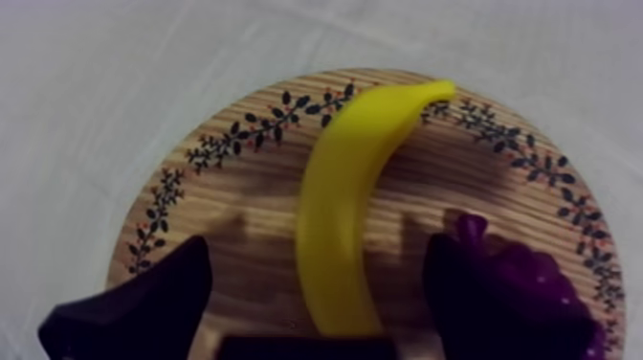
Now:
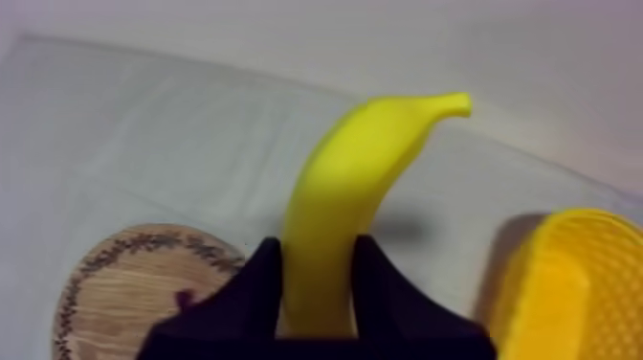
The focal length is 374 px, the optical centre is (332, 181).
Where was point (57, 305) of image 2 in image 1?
[120, 227]
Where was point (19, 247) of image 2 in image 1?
[56, 114]
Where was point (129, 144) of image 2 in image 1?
out of view
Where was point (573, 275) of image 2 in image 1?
out of view
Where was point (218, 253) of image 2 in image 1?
[523, 146]
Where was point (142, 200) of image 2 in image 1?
[342, 30]
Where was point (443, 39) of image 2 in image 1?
out of view
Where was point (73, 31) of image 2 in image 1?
out of view
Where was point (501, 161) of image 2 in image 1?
out of view
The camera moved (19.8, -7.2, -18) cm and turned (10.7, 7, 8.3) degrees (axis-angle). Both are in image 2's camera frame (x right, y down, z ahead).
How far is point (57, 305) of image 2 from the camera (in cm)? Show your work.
Match in image 1: (120, 227)
Lens distortion: too large to triangulate
Estimated depth ≈ 35.3 cm
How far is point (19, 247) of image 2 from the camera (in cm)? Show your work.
Match in image 1: (56, 114)
Lens distortion: too large to triangulate
Estimated depth ≈ 38.3 cm
